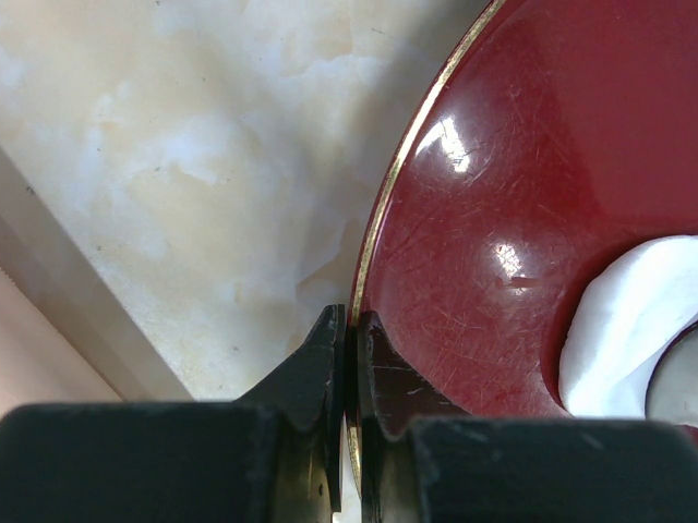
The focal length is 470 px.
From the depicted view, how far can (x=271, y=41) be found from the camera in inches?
5.16

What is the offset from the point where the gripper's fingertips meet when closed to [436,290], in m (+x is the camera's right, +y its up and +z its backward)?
(0.028, 0.010, -0.004)

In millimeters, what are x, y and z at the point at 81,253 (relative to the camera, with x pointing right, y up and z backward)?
(-76, 2, -134)

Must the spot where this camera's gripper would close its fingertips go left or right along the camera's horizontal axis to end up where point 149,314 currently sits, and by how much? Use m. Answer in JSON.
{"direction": "left", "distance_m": 0.060}

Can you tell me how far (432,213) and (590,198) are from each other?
0.057m

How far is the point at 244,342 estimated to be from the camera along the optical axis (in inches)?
5.90

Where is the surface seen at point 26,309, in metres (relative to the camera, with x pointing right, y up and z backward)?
(-0.086, -0.013, -0.124)

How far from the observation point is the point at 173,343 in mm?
145

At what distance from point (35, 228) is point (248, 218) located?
0.191 ft

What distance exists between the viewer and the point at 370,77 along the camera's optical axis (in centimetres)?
13.9

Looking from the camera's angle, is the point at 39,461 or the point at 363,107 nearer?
the point at 39,461

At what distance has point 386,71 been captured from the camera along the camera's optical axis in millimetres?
140

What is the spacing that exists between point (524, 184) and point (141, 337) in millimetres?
128

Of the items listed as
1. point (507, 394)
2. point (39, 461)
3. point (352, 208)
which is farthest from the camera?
point (507, 394)

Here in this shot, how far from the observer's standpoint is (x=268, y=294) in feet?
0.485

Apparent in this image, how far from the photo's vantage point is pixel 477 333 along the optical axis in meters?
0.161

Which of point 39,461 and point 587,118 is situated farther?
point 587,118

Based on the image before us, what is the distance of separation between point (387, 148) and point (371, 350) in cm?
6.8

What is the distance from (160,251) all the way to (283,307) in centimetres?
4.0

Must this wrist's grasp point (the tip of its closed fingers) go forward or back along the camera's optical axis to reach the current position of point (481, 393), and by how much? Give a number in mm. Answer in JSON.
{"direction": "forward", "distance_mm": 19}

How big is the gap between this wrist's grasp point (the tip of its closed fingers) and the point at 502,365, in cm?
6.0

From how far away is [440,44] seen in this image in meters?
0.141

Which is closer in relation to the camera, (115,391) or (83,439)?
(83,439)

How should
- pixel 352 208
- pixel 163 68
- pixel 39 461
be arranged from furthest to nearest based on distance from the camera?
pixel 352 208 > pixel 163 68 > pixel 39 461

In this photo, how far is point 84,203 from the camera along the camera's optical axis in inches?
5.14

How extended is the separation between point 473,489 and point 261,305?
0.404 ft

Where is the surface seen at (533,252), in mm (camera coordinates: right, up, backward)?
(62, 3, -158)
